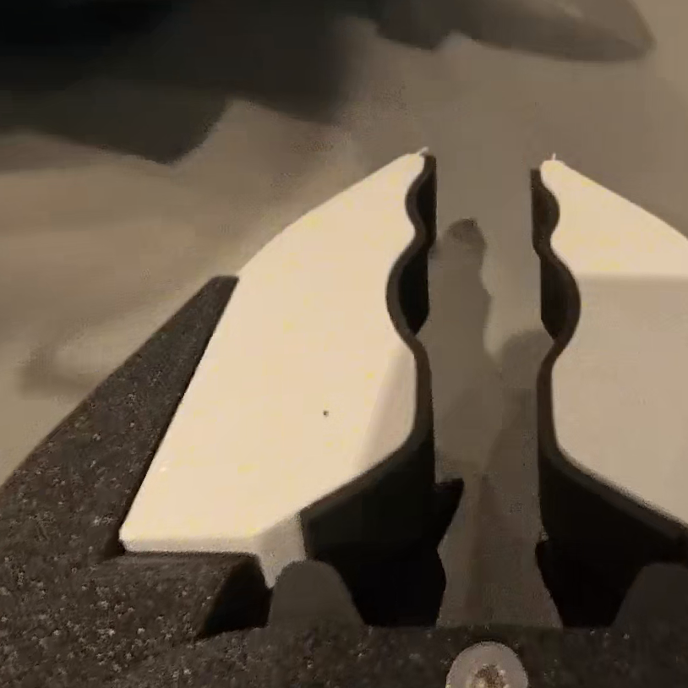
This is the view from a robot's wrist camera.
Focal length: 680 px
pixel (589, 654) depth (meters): 0.05
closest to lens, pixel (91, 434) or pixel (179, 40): pixel (91, 434)
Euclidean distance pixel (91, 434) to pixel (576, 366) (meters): 0.05
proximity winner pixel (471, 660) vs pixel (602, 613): pixel (471, 660)
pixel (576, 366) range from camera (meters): 0.08
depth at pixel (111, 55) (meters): 0.25
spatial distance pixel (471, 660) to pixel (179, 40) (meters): 0.24
